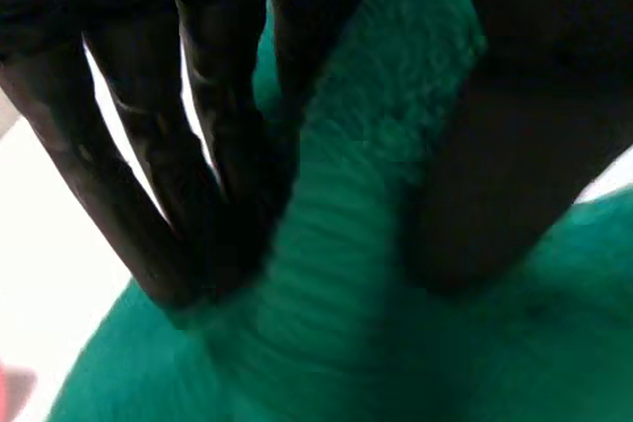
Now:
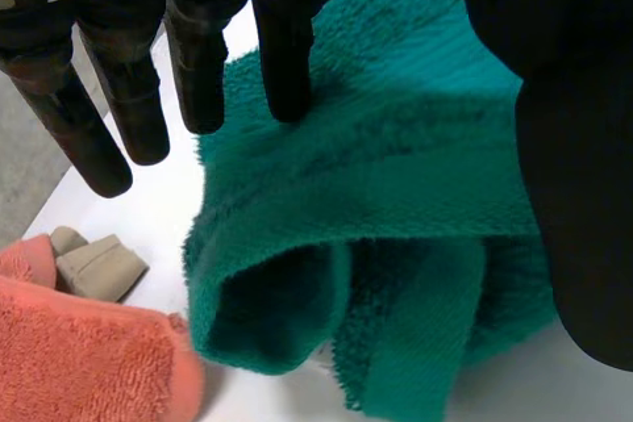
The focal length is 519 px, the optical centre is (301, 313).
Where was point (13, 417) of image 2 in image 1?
out of view
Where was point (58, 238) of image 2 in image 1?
out of view
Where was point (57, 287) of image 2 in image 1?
out of view
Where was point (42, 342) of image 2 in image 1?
out of view
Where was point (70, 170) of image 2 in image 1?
out of view
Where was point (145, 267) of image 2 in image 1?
out of view
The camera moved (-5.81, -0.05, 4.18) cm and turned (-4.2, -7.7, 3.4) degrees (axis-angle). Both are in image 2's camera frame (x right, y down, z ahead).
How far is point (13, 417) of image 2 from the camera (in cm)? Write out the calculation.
Same point in image 1: out of view, so can't triangulate
Estimated depth ≈ 20.6 cm
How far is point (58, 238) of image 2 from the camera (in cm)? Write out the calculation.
Same point in image 1: out of view, so can't triangulate
Estimated depth ≈ 32.1 cm
